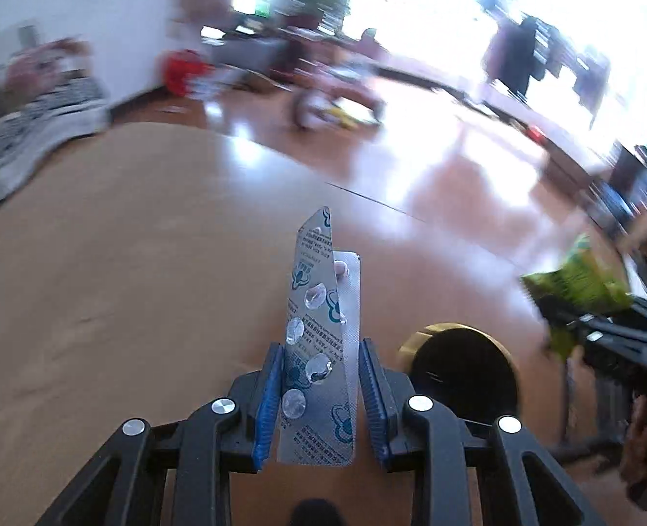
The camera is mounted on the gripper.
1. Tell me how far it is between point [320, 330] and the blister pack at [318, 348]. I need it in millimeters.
7 mm.
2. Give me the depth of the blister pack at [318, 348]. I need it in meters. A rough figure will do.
0.11 m.
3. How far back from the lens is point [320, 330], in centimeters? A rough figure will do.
11 cm.
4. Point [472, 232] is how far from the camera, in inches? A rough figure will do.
43 in.
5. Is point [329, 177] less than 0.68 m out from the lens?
No.
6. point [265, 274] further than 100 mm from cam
Yes.
